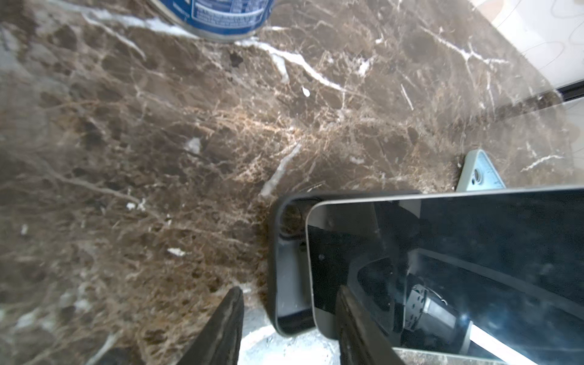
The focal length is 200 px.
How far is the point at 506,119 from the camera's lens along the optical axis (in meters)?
0.318

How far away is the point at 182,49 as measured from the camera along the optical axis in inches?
4.32

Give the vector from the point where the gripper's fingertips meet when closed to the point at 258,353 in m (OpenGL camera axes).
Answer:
(-0.016, -0.036, -0.017)

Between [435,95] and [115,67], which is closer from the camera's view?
[115,67]

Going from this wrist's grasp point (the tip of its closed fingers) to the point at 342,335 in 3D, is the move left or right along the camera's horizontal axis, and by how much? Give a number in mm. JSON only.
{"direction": "right", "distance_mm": 23}

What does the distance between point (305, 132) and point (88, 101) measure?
4.39 inches

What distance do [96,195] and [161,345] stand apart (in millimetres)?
69

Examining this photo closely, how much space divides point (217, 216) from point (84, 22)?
102 millimetres

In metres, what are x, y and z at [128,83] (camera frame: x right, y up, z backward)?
(-0.076, 0.044, -0.097)

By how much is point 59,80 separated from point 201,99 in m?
0.055

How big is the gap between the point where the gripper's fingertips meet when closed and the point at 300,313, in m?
0.032

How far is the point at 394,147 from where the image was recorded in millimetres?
183

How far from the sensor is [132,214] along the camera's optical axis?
93 mm

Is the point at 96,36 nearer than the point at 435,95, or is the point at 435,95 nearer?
the point at 96,36

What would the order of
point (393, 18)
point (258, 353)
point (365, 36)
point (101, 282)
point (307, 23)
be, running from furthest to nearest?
point (393, 18) → point (365, 36) → point (307, 23) → point (258, 353) → point (101, 282)

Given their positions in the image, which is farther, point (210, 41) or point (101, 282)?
point (210, 41)

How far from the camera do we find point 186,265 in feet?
0.329

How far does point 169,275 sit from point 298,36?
0.160 m

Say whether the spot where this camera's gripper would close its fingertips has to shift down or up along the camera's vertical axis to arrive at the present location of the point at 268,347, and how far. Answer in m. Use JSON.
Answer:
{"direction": "down", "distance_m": 0.035}

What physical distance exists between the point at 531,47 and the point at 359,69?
0.531 meters

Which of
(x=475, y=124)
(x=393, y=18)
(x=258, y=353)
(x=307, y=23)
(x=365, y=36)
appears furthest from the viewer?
(x=475, y=124)

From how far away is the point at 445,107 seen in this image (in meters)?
0.232

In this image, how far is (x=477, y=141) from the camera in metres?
0.262

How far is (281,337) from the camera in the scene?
118 mm

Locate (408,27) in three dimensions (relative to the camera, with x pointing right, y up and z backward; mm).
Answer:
(124, 152, -214)

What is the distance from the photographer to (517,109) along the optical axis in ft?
1.130

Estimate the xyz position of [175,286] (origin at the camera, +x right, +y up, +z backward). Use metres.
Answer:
(-0.054, -0.046, -0.097)
